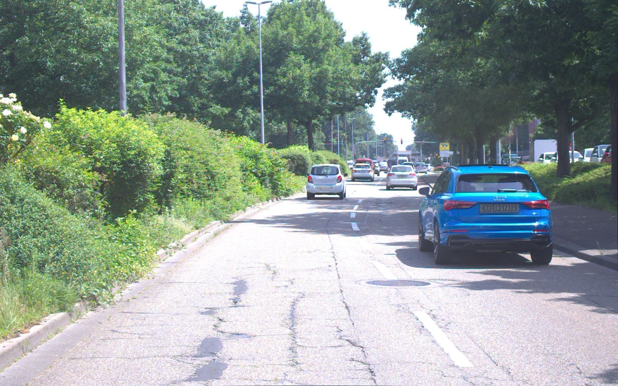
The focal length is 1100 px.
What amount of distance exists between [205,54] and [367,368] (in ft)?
225

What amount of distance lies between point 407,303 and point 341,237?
35.7 feet

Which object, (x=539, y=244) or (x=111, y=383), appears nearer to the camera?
(x=111, y=383)

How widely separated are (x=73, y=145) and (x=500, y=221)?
6.42 meters

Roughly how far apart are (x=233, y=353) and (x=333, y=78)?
67415 mm

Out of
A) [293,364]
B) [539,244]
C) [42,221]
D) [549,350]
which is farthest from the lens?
[539,244]

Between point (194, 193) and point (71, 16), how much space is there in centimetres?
2710

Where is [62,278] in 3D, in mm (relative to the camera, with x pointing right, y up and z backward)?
(-2396, -872, -10825)

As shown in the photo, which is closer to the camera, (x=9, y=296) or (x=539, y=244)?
(x=9, y=296)

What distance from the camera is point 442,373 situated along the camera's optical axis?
8147 millimetres

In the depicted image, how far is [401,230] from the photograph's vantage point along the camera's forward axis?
83.0 feet

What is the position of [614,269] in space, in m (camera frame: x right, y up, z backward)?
(4.61, -1.20, -16.50)

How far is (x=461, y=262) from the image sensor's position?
1660 centimetres

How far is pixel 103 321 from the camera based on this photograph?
1061 centimetres

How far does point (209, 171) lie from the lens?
2878 cm

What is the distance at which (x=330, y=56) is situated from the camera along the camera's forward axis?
77.5m

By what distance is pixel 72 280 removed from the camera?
11.0 meters

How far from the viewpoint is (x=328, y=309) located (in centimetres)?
1172

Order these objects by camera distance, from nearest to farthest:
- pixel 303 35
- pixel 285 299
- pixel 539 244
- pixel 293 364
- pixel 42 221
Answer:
1. pixel 293 364
2. pixel 42 221
3. pixel 285 299
4. pixel 539 244
5. pixel 303 35

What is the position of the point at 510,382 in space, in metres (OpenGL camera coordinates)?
(1.45, -1.37, -7.83)

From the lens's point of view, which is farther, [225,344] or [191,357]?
[225,344]

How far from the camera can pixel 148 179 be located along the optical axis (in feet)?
67.4

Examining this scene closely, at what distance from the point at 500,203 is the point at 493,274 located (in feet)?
3.63
